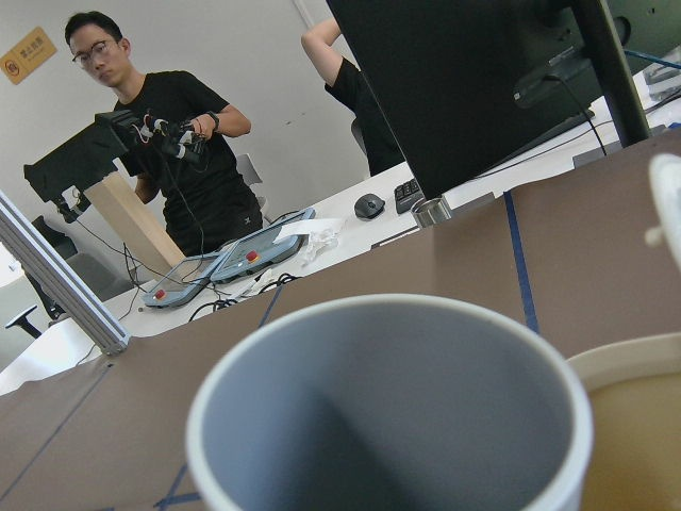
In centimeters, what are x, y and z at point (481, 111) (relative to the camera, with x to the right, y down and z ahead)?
(19.6, -20.1, 69.2)

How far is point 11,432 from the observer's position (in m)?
0.959

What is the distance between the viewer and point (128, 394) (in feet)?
2.676

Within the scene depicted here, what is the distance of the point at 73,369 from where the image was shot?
108.1 cm

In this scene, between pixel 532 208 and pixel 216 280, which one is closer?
pixel 532 208

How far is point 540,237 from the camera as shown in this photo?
56.6 centimetres

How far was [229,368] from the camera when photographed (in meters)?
0.121

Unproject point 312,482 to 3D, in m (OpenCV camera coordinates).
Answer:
(-0.009, 0.066, 0.143)

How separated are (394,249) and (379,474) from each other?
59.3 centimetres

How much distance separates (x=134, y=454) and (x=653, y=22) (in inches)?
36.79

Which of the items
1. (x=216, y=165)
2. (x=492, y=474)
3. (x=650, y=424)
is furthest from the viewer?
(x=216, y=165)

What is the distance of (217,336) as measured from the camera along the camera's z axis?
0.820m

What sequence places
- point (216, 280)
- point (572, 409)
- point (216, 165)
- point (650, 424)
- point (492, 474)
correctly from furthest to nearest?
point (216, 165)
point (216, 280)
point (650, 424)
point (492, 474)
point (572, 409)

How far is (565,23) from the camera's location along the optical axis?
25.97 inches

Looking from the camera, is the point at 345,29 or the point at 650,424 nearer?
the point at 650,424

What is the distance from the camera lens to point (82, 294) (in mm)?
929

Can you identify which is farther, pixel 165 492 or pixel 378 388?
pixel 165 492

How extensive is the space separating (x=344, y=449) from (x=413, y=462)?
22 millimetres

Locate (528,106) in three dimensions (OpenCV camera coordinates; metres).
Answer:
(0.264, -0.208, 0.697)

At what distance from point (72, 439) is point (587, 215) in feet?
2.696

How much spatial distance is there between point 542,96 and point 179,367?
68.8 centimetres

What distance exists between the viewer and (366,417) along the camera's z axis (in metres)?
0.148
